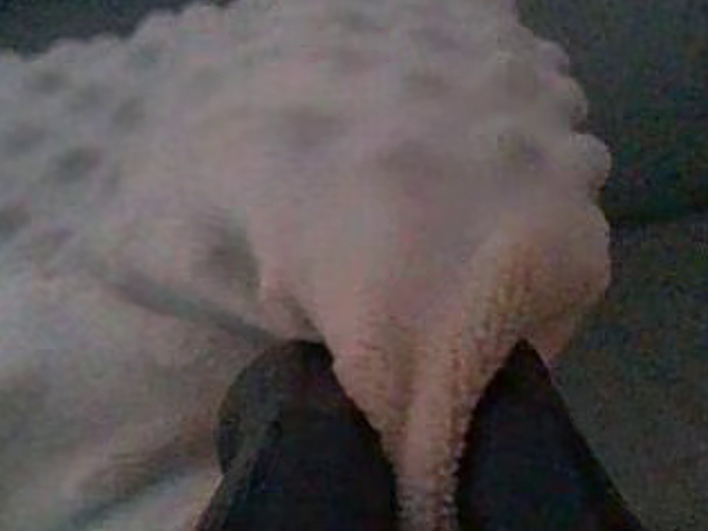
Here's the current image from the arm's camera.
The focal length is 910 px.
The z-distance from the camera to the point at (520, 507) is 0.063 meters.
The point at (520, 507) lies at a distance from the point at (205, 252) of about 0.055 meters.
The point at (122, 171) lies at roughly 0.148 meters from the camera.
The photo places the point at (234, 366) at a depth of 0.101 meters.
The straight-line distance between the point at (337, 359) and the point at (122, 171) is 0.085 meters.
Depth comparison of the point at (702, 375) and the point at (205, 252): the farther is the point at (702, 375).
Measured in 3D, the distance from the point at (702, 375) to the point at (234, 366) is 0.497 meters.
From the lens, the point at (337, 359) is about 0.075 meters away.
